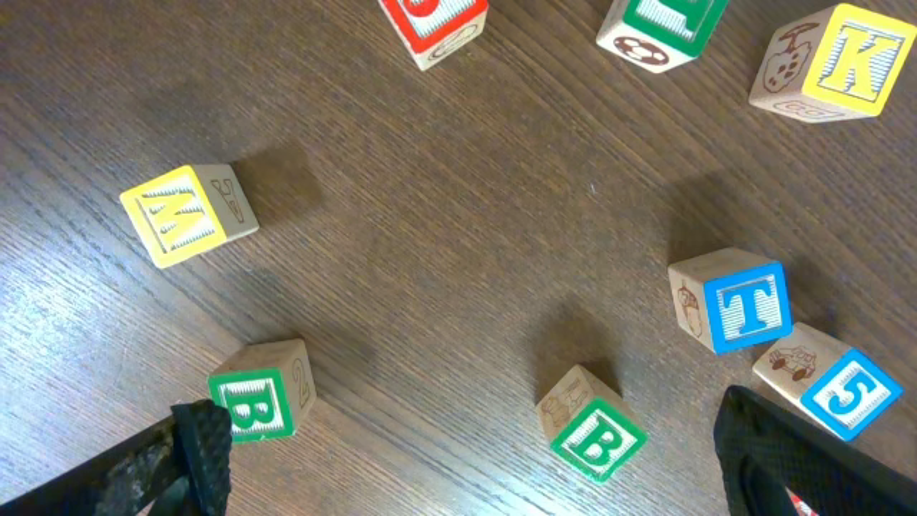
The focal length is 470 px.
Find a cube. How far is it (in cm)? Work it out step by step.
Pixel: (189, 209)
Edges: (171, 171), (206, 249)
Apparent size = √((206 - 171)² + (249 - 171)²) = 85 px
Real size ≈ 3.0 cm
Depth = focal length · real size / apparent size = 470 · 3.0 / 85 = 16.6 cm
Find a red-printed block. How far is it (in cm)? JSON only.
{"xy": [437, 23], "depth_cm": 15.5}
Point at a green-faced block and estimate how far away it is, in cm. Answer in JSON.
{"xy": [593, 435], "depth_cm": 18.6}
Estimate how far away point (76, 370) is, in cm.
21.2
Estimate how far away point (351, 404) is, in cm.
21.6
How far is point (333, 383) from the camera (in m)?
0.214
